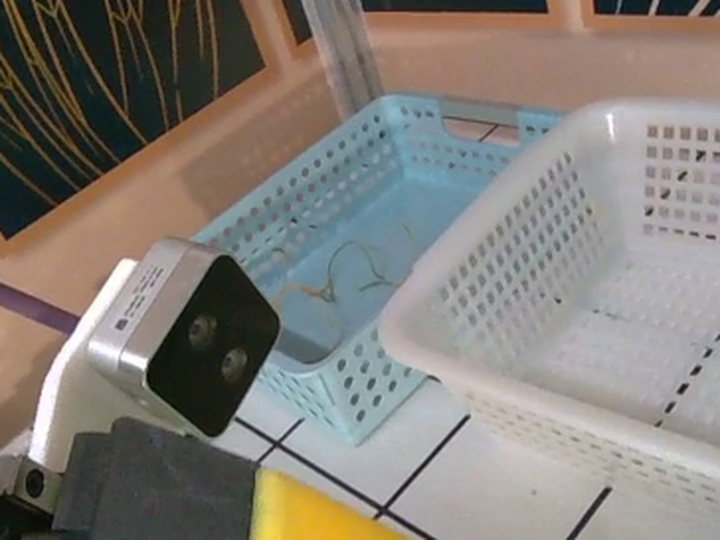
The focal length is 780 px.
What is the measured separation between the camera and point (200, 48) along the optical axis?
73.6 centimetres

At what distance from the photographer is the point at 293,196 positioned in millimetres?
662

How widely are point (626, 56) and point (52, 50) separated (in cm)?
46.3

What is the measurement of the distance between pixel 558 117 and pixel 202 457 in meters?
0.506

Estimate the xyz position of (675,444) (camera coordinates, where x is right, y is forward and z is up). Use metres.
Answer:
(0.124, 0.311, -0.069)

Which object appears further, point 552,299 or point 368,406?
point 552,299

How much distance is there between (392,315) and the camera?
1.400 ft

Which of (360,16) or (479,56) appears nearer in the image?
(479,56)

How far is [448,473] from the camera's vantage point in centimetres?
46.4

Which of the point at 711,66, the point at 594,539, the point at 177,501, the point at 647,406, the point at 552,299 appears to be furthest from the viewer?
the point at 711,66

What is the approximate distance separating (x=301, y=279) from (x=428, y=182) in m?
0.153

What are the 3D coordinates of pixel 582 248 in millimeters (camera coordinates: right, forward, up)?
(151, 543, 14)

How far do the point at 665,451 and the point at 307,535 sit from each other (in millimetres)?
232

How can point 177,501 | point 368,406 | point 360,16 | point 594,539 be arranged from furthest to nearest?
point 360,16
point 368,406
point 594,539
point 177,501

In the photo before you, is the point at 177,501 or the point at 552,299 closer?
the point at 177,501

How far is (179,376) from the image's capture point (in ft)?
0.629

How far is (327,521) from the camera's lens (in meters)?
0.123

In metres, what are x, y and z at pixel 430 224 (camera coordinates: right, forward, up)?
(0.059, 0.670, 0.038)

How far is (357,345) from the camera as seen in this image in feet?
1.518

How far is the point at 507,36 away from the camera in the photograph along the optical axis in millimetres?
708

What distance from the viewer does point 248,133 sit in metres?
0.794

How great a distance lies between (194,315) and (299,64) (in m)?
0.665

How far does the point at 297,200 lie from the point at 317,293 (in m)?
0.086
